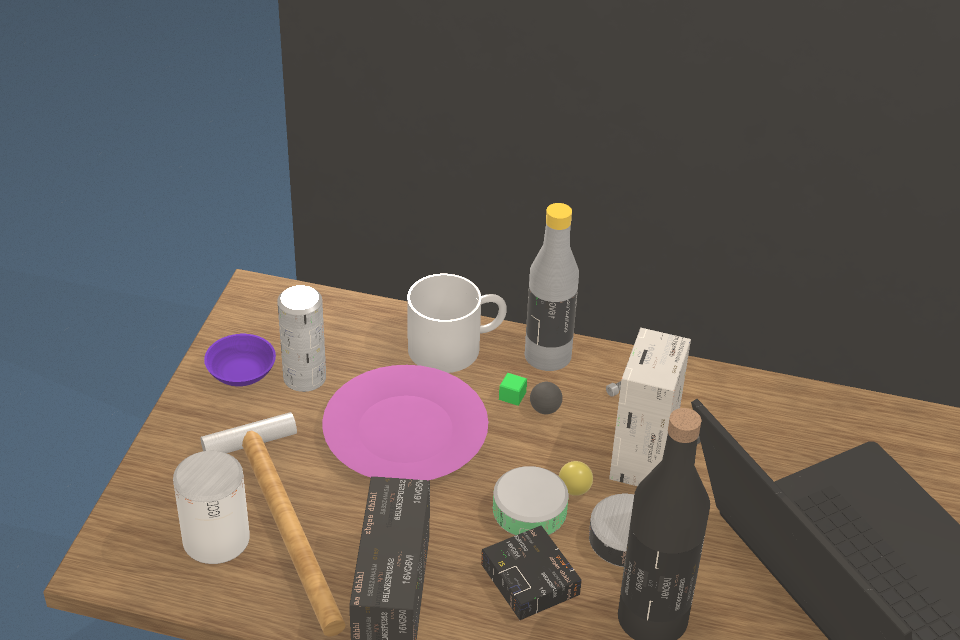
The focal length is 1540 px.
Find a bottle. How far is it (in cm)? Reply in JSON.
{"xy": [665, 538], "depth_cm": 152.0}
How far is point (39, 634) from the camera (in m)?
2.474
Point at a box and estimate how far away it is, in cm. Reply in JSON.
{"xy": [391, 560], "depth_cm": 159.1}
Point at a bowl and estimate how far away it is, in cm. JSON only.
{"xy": [240, 359], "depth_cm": 194.0}
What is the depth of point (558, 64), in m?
2.025
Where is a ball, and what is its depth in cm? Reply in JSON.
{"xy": [576, 477], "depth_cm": 176.3}
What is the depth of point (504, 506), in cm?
172.7
